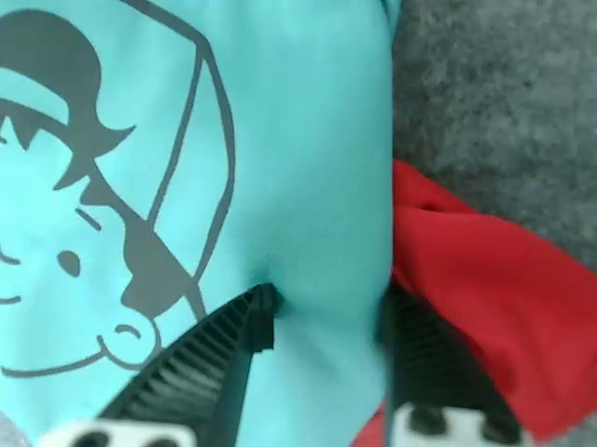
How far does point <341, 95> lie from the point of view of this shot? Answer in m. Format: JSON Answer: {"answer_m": 0.114}
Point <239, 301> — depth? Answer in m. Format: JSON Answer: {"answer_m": 0.115}
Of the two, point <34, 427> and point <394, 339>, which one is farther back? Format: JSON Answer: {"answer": "point <34, 427>"}
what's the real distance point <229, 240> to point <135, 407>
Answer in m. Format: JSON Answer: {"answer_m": 0.049}
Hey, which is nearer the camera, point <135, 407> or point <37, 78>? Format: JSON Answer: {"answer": "point <135, 407>"}
